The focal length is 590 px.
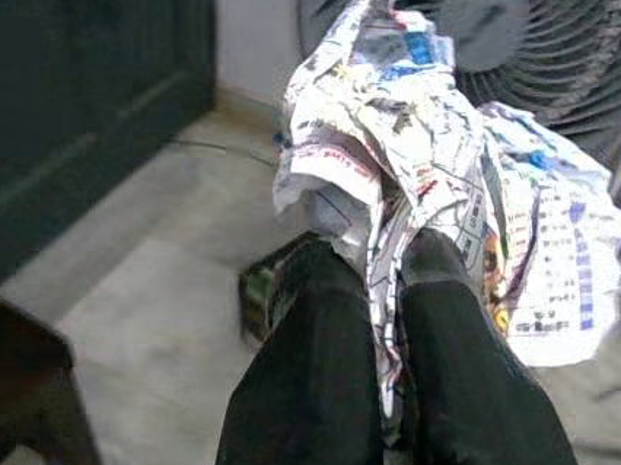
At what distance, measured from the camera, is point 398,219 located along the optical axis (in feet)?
0.285

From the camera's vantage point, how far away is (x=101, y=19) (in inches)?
40.37

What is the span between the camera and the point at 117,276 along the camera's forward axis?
105.2 centimetres

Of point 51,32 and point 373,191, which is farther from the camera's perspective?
point 51,32

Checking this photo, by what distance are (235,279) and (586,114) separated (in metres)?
0.756

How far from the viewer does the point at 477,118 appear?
0.391 ft

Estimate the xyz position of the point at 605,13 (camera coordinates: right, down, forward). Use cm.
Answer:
(20.0, -14.8, 39.4)

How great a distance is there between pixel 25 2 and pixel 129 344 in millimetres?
547

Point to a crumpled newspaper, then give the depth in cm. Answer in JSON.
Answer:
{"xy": [438, 182], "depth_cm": 9.8}

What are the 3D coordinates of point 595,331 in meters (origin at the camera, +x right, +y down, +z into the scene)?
(0.058, 0.020, 0.119)

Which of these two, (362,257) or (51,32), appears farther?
(51,32)

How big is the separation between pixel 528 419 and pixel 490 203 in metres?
0.059

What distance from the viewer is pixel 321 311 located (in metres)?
0.069

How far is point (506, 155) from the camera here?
125mm

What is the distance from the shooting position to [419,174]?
0.311 ft

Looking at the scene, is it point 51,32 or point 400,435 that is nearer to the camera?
point 400,435

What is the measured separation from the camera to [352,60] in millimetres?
112
